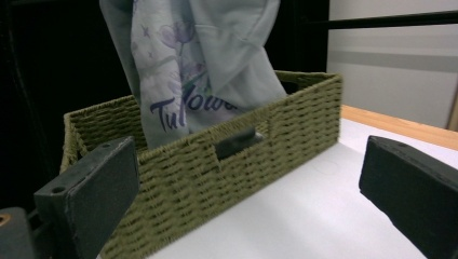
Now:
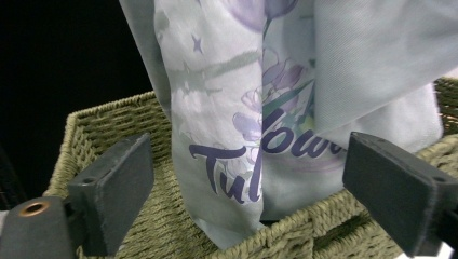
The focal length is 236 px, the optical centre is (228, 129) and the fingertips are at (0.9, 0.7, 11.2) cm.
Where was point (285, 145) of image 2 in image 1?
[200, 104]
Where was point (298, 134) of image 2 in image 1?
[205, 97]
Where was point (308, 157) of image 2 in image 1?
[213, 110]
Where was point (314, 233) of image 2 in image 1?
[212, 140]
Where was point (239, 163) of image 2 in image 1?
[172, 106]
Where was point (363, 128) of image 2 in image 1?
[238, 93]
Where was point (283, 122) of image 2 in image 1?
[197, 92]
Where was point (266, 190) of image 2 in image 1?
[193, 129]
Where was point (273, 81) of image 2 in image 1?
[188, 71]
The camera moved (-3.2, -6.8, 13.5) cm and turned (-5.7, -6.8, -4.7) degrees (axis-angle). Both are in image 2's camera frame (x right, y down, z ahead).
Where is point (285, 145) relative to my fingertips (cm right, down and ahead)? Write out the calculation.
Match in image 1: (200, 104)
Lens distortion: small
With the camera's turn undone = (200, 104) rotated by (5.7, 6.8, 4.7) degrees = (231, 79)
Shift in y = 79 - 145 = -66 px
Pixels from centre = 79 - 129 = -50 px
Depth = (focal length · move down - pixels from centre · move ahead) / shift = (236 · (-6.8) - (-50) · 13.5) / (-66) = (-1604.8 - (-675)) / (-66) = -929.8 / (-66) = 14.1 cm
Right of the camera = (x - centre x) · depth / focal length = (285 - 228) · 14.1 / 236 = 3.4 cm
Down from the camera = (y - centre y) · depth / focal length = (145 - 129) · 14.1 / 236 = 1.0 cm
From the fingertips = (right, down, depth) - fingertips = (3.4, 1.0, 14.1) - (0.9, 0.7, 11.2) = (2.5, 0.3, 2.9) cm
Would closing now pinch that exact spot? no
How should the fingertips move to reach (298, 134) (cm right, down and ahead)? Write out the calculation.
Match in image 1: (205, 97)
Lens distortion: small
With the camera's turn undone = (205, 97) rotated by (5.7, 6.8, 4.7) degrees = (237, 72)
Shift in y = 72 - 134 = -62 px
Pixels from centre = 72 - 129 = -57 px
Depth = (focal length · move down - pixels from centre · move ahead) / shift = (236 · (-6.8) - (-57) · 13.5) / (-62) = (-1604.8 - (-769.5)) / (-62) = -835.3 / (-62) = 13.5 cm
Right of the camera = (x - centre x) · depth / focal length = (298 - 228) · 13.5 / 236 = 4.0 cm
Down from the camera = (y - centre y) · depth / focal length = (134 - 129) · 13.5 / 236 = 0.3 cm
From the fingertips = (right, down, depth) - fingertips = (4.0, 0.3, 13.5) - (0.9, 0.7, 11.2) = (3.1, -0.4, 2.3) cm
Would closing now pinch that exact spot? no
